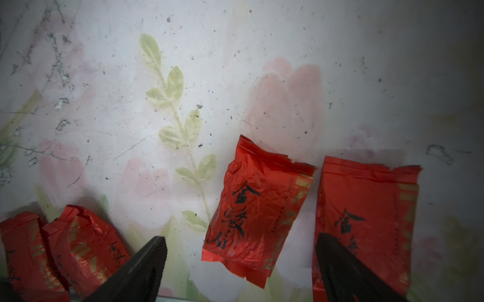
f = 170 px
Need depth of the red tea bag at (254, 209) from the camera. 4 inches from the camera.
